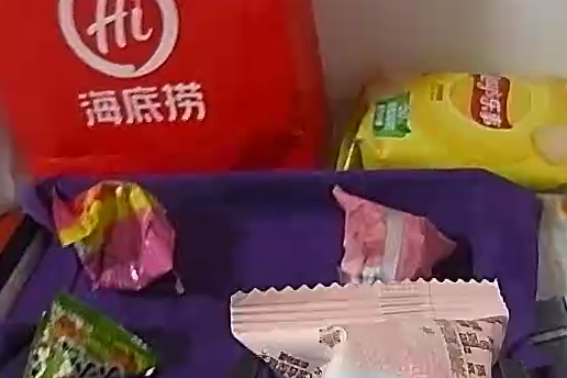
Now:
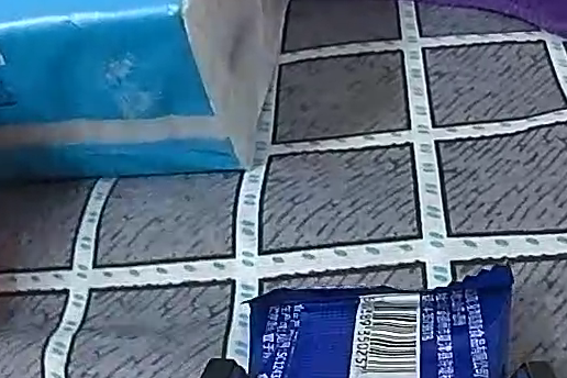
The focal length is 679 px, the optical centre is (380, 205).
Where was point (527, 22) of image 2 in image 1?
out of view
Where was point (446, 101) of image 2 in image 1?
out of view
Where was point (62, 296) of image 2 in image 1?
out of view
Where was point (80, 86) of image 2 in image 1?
out of view
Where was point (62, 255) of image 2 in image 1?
out of view
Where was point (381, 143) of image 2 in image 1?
out of view
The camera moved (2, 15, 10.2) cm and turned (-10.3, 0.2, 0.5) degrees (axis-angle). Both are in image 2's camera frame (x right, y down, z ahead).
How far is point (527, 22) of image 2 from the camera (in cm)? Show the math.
Match in image 1: out of view, so can't triangulate
Depth ~ 20.0 cm
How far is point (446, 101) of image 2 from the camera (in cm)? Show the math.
Match in image 1: out of view, so can't triangulate
Depth ~ 18.0 cm
